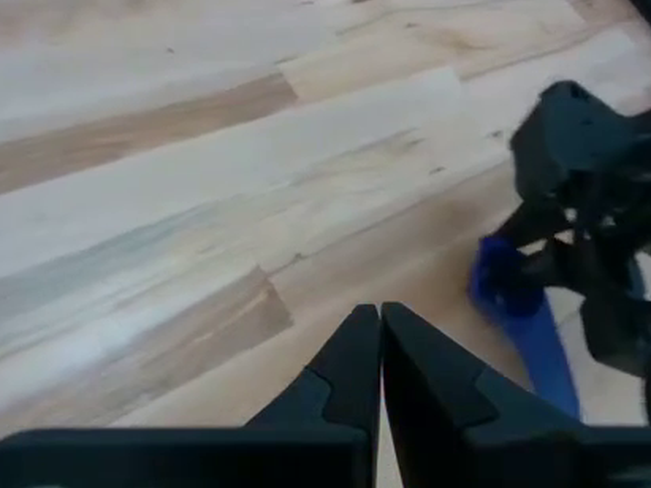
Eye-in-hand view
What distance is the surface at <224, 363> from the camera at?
I'd estimate 26.8 centimeters.
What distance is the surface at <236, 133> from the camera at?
I'd estimate 32.9 centimeters.
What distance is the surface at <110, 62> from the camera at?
I'd estimate 31.5 centimeters.
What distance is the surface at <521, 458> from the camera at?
I'd estimate 4.5 centimeters.
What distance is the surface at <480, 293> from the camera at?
I'd estimate 32.9 centimeters.
